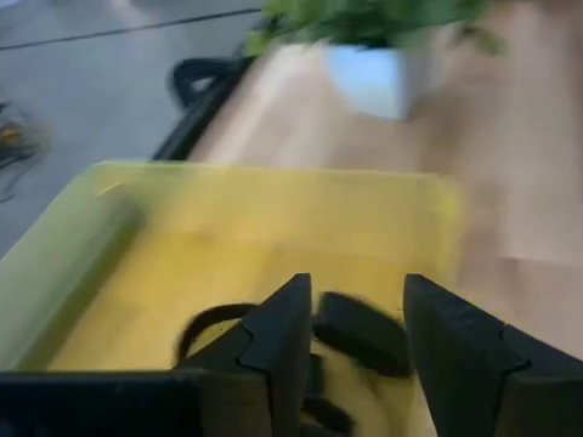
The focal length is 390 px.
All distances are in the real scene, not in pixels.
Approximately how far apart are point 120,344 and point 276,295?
0.686 feet

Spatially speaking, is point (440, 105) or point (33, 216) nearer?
point (440, 105)

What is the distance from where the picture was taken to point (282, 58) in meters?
0.44

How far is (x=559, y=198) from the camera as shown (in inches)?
8.73

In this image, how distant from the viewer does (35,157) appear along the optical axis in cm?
222.0

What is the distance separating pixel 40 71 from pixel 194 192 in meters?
3.51

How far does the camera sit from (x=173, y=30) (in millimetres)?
2859

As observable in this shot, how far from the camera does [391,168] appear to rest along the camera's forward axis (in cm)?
28.3

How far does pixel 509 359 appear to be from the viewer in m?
0.06

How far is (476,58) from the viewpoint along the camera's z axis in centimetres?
33.1

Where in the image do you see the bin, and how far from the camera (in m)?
(236, 231), 0.283 m

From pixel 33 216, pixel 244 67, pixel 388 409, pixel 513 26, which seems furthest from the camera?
pixel 33 216

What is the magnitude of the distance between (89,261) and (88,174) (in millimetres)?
63

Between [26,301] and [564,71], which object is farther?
[564,71]

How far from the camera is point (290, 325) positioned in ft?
0.24

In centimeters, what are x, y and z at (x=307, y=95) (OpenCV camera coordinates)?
(1.6, -11.8, 37.7)

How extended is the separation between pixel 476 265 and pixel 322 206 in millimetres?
93

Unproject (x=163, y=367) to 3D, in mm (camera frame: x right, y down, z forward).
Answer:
(-76, 88, 239)

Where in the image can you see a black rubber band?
[356,334]
